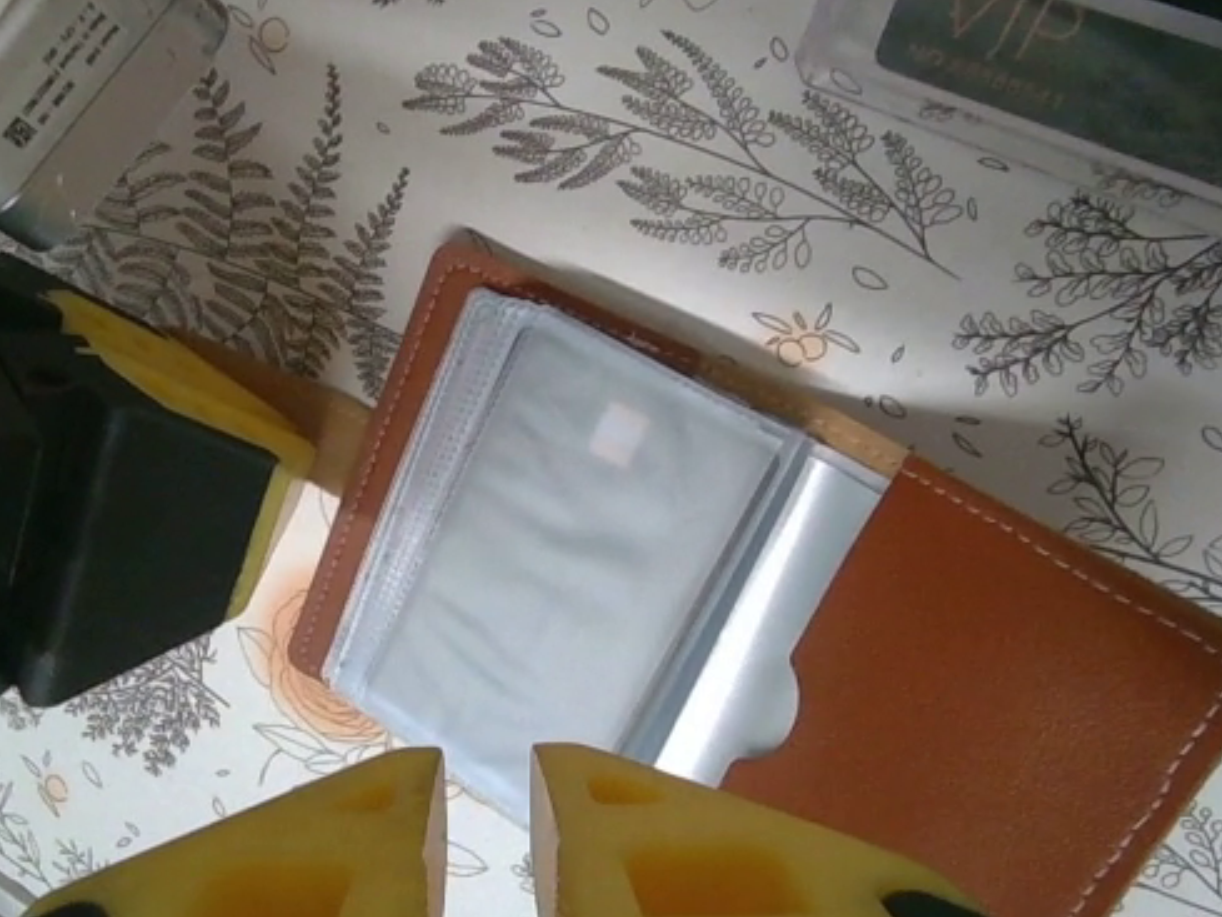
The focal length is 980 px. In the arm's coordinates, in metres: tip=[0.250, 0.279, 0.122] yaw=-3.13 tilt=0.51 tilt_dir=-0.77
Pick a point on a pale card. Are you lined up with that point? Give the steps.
Pale card: pixel (583, 493)
Where the gripper would land: (672, 561)
Offset right in the image ~ -0.017 m
Offset up in the image ~ 0.012 m
Image right, in the arm's axes = (cos(yaw), sin(yaw)) = (cos(-3.13), sin(-3.13)) = (-1.000, -0.012)
Image up, in the arm's axes = (-sin(yaw), cos(yaw)) = (0.012, -1.000)
Move = offset right * image right + offset up * image up = -0.017 * (-1.000, -0.012) + 0.012 * (0.012, -1.000) = (0.017, -0.012) m
Target = tip + move = (0.250, 0.279) + (0.017, -0.012) = (0.267, 0.267) m
Length of the move = sqrt(0.017**2 + (-0.012)**2) = 0.021 m
Lined up (within 0.02 m)? 0.021 >= 0.02, so no
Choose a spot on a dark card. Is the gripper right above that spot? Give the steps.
Dark card: pixel (1095, 56)
Where the gripper would land: (672, 561)
Offset right in the image ~ 0.066 m
Offset up in the image ~ 0.084 m
Image right, in the arm's axes = (cos(yaw), sin(yaw)) = (cos(-3.13), sin(-3.13)) = (-1.000, -0.012)
Image up, in the arm's axes = (-sin(yaw), cos(yaw)) = (0.012, -1.000)
Move = offset right * image right + offset up * image up = 0.066 * (-1.000, -0.012) + 0.084 * (0.012, -1.000) = (-0.065, -0.085) m
Target = tip + move = (0.250, 0.279) + (-0.065, -0.085) = (0.185, 0.194) m
Length of the move = sqrt((-0.065)**2 + (-0.085)**2) = 0.107 m
Lined up (within 0.02 m)? 0.107 >= 0.02, so no
